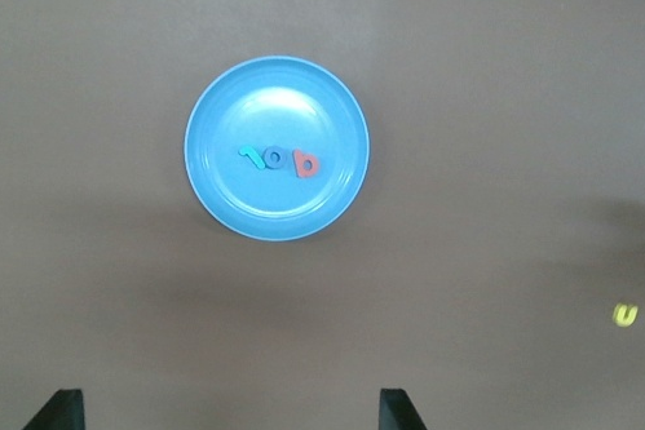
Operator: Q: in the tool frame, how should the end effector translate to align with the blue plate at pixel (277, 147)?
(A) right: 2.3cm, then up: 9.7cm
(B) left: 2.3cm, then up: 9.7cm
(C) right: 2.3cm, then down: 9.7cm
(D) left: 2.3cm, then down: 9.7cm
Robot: (A)
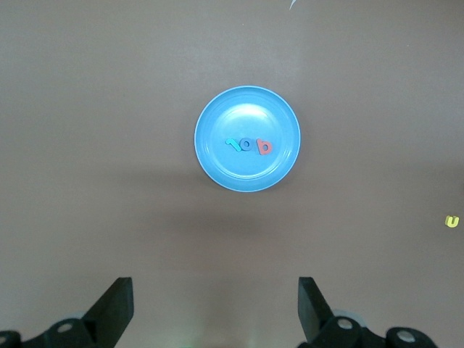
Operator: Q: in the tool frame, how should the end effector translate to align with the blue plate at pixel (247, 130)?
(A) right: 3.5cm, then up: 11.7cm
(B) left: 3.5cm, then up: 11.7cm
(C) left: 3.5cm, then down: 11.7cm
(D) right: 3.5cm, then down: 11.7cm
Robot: (A)
